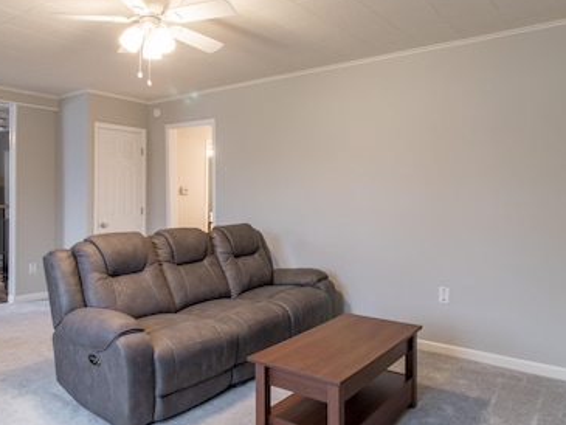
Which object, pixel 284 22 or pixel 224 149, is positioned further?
pixel 224 149

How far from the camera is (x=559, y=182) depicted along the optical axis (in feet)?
10.8

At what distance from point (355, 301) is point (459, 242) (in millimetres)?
1062

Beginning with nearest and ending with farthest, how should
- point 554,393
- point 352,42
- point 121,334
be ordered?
point 121,334 < point 554,393 < point 352,42

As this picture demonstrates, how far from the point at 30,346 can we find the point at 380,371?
287cm

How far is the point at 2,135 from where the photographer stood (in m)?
8.11

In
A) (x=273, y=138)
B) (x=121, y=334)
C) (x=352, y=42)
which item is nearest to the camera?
(x=121, y=334)

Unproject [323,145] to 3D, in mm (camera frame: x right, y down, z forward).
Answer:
(372, -644, 4378)

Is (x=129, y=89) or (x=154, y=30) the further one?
(x=129, y=89)

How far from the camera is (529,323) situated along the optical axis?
3415 millimetres

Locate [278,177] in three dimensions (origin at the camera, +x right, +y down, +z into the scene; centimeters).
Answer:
(-6, -36, 469)

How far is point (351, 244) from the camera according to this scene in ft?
13.9

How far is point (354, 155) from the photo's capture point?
4194 millimetres

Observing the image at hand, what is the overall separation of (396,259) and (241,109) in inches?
90.1

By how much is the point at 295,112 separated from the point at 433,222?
67.4 inches

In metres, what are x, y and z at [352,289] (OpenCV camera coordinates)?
(0.63, 0.70, 4.23)

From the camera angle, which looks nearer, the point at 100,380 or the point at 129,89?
the point at 100,380

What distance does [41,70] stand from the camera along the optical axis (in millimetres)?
4260

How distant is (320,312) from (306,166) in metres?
1.46

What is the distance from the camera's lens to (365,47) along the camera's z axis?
3771 mm

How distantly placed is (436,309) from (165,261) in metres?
2.21

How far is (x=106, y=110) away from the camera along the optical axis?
207 inches

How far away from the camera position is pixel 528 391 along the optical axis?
10.1 feet
